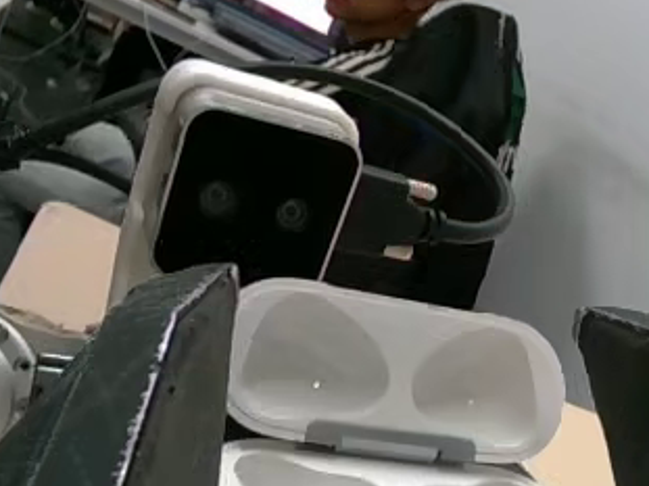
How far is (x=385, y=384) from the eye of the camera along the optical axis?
0.147 metres

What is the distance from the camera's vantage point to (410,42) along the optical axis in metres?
1.179

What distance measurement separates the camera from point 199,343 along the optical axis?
0.261 feet

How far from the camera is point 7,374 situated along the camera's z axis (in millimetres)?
246

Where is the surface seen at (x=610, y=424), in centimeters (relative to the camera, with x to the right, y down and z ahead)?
(3.3, 2.1, 9.3)

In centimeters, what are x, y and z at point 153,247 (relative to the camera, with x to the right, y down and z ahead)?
(-3.8, 0.1, 18.4)

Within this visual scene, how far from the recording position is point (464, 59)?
110.3cm

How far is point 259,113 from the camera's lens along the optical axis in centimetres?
18.3

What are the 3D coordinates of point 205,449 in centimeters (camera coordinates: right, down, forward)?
(-1.1, 2.0, 7.8)

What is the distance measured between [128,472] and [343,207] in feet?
0.445

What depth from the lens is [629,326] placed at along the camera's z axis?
87mm

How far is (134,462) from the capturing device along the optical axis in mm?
62

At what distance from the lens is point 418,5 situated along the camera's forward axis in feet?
4.232
